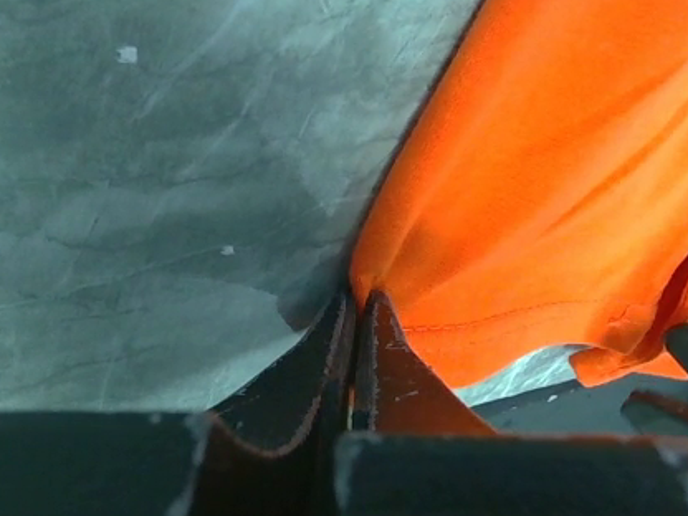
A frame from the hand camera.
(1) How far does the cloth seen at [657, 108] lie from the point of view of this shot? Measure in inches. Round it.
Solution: Around 6 in
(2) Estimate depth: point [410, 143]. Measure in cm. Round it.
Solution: Around 13 cm
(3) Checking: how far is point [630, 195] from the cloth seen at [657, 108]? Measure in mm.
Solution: Around 31 mm
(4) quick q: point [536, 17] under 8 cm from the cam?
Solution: No
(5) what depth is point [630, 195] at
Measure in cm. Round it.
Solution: Around 17 cm
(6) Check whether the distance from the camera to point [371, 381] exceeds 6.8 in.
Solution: No
